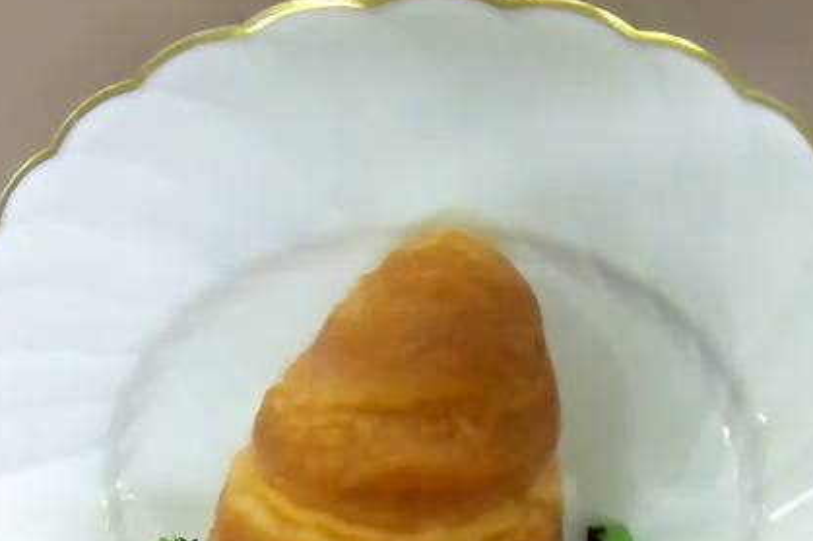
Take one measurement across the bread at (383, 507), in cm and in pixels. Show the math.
True span ≈ 5.7 cm
Endpoints: (223, 496), (561, 521)
Apparent span = √((561 - 223)² + (521 - 496)²) = 339 px
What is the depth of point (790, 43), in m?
0.096
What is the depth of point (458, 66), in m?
0.096
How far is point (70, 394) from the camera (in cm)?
13.5
